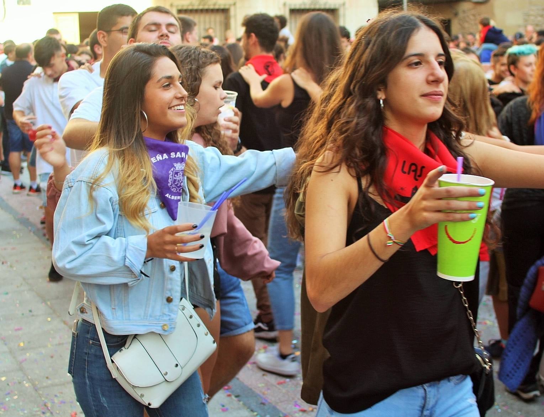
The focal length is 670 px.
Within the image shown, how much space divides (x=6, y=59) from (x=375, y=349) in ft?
42.9

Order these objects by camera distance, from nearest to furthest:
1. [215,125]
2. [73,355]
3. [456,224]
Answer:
[456,224] → [73,355] → [215,125]

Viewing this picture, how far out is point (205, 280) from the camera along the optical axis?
2.61m

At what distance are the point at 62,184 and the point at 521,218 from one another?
2.71 m

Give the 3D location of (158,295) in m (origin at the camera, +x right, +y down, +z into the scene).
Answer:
(-0.39, 0.30, 2.28)

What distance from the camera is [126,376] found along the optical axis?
2.21m

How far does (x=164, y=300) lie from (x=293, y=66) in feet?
8.50

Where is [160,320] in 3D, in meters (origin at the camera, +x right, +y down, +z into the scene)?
(-0.38, 0.38, 2.27)

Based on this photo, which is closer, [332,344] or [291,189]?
[332,344]

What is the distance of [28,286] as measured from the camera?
6070 mm

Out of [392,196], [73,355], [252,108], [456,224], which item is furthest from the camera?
[252,108]

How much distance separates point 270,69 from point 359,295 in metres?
3.85

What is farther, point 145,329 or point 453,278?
point 145,329

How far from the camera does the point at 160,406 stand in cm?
242

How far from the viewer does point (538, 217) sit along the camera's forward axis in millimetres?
4047

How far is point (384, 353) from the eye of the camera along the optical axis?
1950mm

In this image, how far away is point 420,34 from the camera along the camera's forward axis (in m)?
2.00

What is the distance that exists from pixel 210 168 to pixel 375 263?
1.09 metres

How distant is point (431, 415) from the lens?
6.55ft

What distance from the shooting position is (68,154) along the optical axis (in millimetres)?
6031

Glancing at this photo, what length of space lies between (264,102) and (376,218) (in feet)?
9.15

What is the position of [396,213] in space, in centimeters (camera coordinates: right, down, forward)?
(31, 1, 169)

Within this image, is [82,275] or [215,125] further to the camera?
[215,125]
